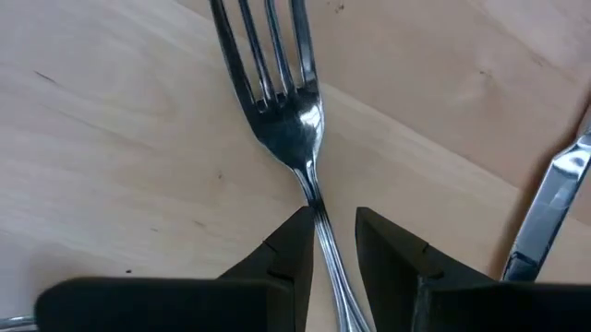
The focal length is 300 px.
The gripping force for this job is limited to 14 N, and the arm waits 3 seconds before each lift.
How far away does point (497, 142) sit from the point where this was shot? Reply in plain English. 4.9 inches.
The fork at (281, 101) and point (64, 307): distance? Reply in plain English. About 3.2 inches, straight-line.
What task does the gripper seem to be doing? Reaching to pick up a fork
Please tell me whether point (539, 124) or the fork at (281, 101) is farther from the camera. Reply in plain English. Point (539, 124) is deeper.
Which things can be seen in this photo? A fork, part of another metal utensil, black gripper fingers and a wooden surface
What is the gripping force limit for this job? The gripping force is limited to 14 N.
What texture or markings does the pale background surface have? It has a wood grain with a few small dark specks.
